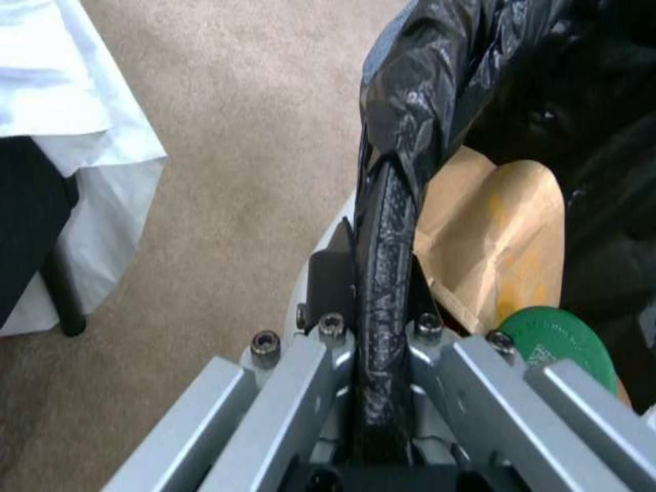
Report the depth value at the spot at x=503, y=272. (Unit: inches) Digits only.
5.7
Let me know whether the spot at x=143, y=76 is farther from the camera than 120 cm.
no
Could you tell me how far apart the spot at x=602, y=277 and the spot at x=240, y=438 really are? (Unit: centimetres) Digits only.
22.7
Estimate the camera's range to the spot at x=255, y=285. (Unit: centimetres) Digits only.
59.8
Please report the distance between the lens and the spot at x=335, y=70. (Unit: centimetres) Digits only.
99.4
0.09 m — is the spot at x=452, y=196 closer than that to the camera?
no
